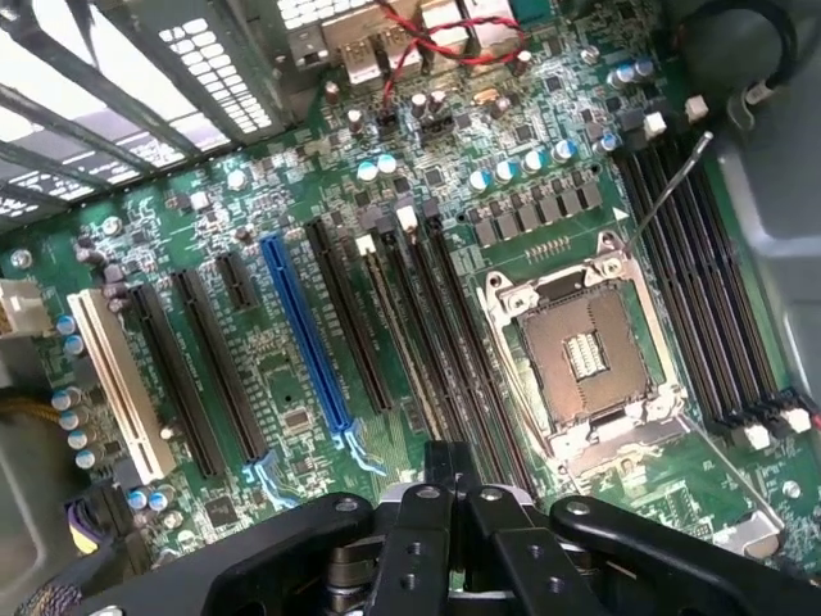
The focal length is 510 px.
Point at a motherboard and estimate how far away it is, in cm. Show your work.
Position in the image: (406, 272)
Opposite edges: (114, 486), (748, 258)
Span in pixels = √((748 − 114)² + (486 − 258)²) = 674 px
True span ≈ 30.9 cm
Distance from the camera = focal length × true span ÷ span in pixels = 510 × 30.9 ÷ 674 = 23.4 cm
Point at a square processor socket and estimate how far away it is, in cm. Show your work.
Position in the image: (583, 349)
Opposite edges: (566, 301), (605, 414)
Span in pixels = √((605 − 566)² + (414 − 301)²) = 120 px
True span ≈ 5.6 cm
Distance from the camera = focal length × true span ÷ span in pixels = 510 × 5.6 ÷ 120 = 23.8 cm
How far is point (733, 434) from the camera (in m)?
0.223
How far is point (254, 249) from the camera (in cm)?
22.7
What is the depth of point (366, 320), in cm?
23.0
